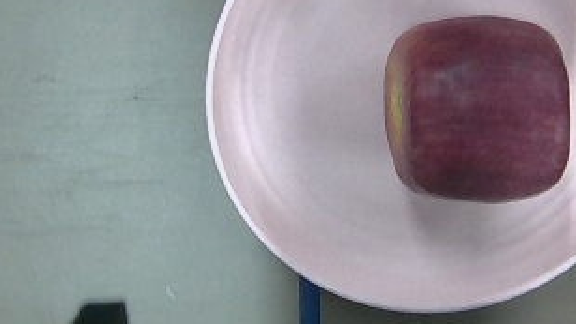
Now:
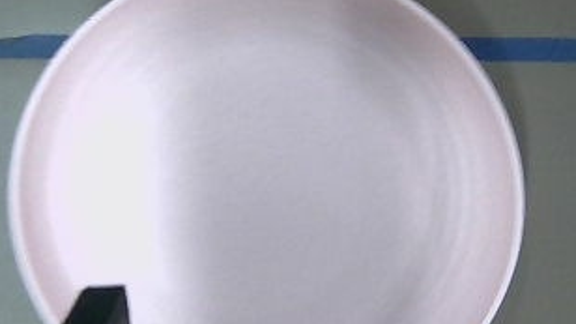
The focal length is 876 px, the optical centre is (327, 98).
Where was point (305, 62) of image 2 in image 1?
out of view
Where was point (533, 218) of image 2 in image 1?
out of view
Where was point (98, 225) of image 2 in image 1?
[279, 116]
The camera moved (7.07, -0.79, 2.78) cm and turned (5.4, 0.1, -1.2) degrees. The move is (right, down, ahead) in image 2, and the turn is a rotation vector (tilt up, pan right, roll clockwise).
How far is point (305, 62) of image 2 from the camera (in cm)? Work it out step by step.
In image 1: out of view, so can't triangulate
Depth by eye ≈ 35.2 cm
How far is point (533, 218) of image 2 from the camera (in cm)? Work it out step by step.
In image 1: out of view, so can't triangulate
Depth by eye ≈ 37.3 cm
